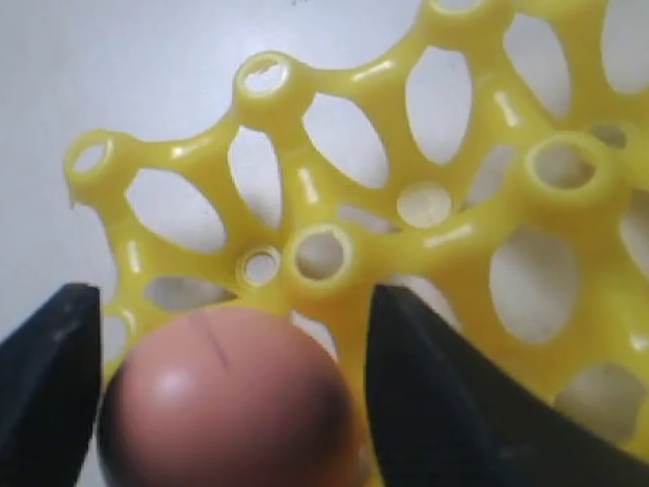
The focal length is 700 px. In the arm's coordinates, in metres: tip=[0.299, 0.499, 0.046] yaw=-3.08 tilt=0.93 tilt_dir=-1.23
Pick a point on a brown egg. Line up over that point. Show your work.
Brown egg: at (222, 412)
Spot straight below the gripper: (238, 333)
Error right in the image ~ 0.003 m
Error up in the image ~ -0.015 m
Image right, in the arm's axes = (cos(yaw), sin(yaw)) = (cos(-3.08), sin(-3.08)) = (-0.998, -0.062)
Image up, in the arm's axes = (-sin(yaw), cos(yaw)) = (0.062, -0.998)
Move = error right * image right + error up * image up = 0.003 * (-0.998, -0.062) + (-0.015) * (0.062, -0.998) = (-0.004, 0.015) m
Target = tip + move = (0.299, 0.499) + (-0.004, 0.015) = (0.295, 0.514) m
Length of the move = sqrt((-0.004)**2 + 0.015**2) = 0.016 m
Lined up before the move (within 0.02 m)? 0.016 < 0.02, so yes
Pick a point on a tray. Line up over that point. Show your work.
Tray: at (500, 221)
Spot straight below the gripper: (238, 333)
Error right in the image ~ 0.047 m
Error up in the image ~ 0.026 m
Image right, in the arm's axes = (cos(yaw), sin(yaw)) = (cos(-3.08), sin(-3.08)) = (-0.998, -0.062)
Image up, in the arm's axes = (-sin(yaw), cos(yaw)) = (0.062, -0.998)
Move = error right * image right + error up * image up = 0.047 * (-0.998, -0.062) + 0.026 * (0.062, -0.998) = (-0.045, -0.029) m
Target = tip + move = (0.299, 0.499) + (-0.045, -0.029) = (0.254, 0.470) m
Length of the move = sqrt((-0.045)**2 + (-0.029)**2) = 0.054 m
Lined up before the move (within 0.02 m)? 0.054 >= 0.02, so no
